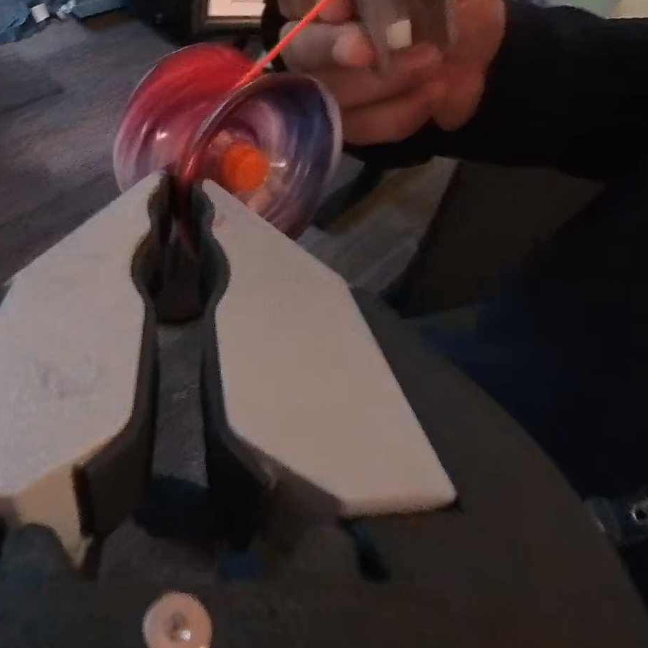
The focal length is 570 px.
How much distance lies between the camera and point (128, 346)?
0.081 metres

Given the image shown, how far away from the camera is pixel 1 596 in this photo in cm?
5.1

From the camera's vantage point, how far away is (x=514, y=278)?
1.097 feet

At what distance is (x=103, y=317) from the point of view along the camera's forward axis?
3.32 inches

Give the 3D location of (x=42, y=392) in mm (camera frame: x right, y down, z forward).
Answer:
(-38, 9, 72)

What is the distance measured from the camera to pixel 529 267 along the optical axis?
329mm

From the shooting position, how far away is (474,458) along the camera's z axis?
0.079m

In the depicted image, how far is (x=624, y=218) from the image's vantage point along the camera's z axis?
29.1cm

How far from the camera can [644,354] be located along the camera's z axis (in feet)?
0.845

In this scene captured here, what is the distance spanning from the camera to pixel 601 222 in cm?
30.1
